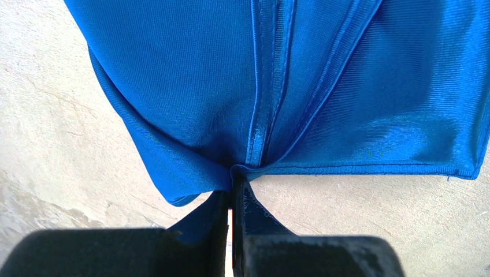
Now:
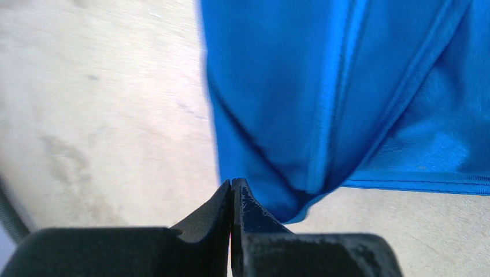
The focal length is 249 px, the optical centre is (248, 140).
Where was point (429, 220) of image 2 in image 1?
[393, 210]
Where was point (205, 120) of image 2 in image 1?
hidden
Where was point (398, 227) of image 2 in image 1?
[362, 215]
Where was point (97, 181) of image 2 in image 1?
out of view
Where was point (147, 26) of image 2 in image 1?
out of view
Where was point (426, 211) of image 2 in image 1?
[393, 203]
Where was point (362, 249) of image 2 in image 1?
on the gripper
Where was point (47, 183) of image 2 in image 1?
out of view
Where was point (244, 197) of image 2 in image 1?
on the gripper
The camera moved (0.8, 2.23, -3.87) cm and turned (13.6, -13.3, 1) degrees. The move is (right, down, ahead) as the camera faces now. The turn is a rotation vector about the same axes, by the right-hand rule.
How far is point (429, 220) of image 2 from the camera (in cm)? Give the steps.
Same point in image 1: (393, 210)
Lens distortion: small
Corrected for the turn = (393, 210) rotated by (-13.6, 13.3, -1) degrees = (512, 299)
Parallax in x = 512 - 429 = 83 px
Pixels from centre = 512 - 248 = 264 px
Depth = (focal length × move right - pixels from centre × move ahead) / parallax = (249 × 0.8 - 264 × (-3.87)) / 83 = (199.2 - (-1021.68)) / 83 = 1220.88 / 83 = 14.7 cm
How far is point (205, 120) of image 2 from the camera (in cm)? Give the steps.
Same point in image 1: hidden, so can't triangulate
Depth ≈ 18.2 cm
